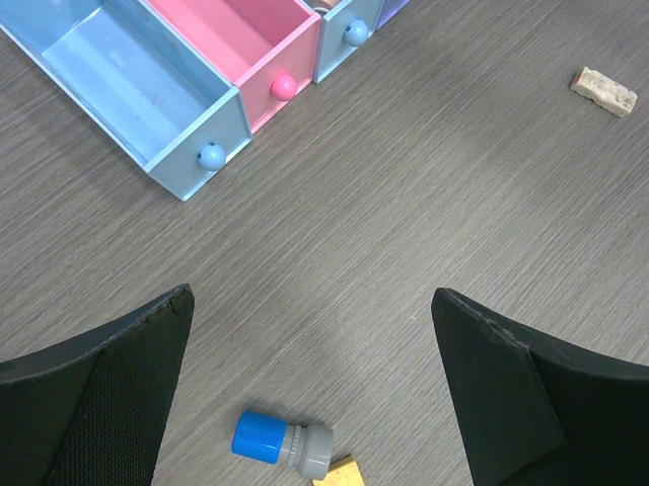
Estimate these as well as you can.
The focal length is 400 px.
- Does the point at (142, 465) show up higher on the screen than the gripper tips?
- no
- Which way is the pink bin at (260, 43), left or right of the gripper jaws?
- left
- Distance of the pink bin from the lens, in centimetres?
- roughly 32.6 cm
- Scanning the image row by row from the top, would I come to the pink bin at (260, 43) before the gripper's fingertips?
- yes
